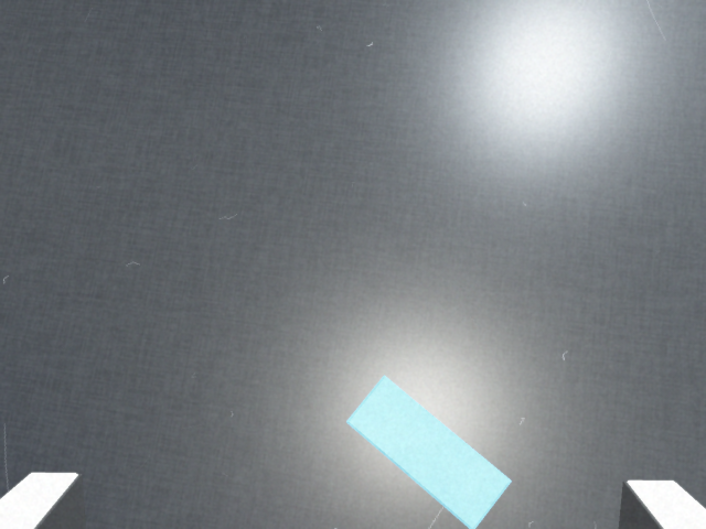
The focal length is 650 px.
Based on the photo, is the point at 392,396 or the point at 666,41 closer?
the point at 392,396

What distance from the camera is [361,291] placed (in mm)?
353

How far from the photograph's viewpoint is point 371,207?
0.362 m

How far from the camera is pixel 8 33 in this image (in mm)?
408

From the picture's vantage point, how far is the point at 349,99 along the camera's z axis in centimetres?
37.7

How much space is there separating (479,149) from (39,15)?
286mm

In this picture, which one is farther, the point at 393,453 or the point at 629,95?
the point at 629,95

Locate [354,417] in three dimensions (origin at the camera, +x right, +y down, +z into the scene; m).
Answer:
(0.001, 0.075, 0.318)

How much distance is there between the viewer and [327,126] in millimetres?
375

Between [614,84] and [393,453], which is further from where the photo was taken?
[614,84]

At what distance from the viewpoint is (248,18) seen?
394 mm

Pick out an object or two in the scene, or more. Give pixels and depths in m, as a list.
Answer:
- block (429, 452): 0.311 m

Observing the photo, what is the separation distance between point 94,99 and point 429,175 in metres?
0.207

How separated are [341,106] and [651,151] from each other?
17.3 centimetres

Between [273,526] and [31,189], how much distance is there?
0.781 ft

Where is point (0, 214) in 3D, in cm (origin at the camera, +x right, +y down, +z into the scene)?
(-20.7, -3.0, 38.3)

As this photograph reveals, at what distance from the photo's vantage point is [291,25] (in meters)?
0.390

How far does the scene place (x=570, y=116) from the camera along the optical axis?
362 mm
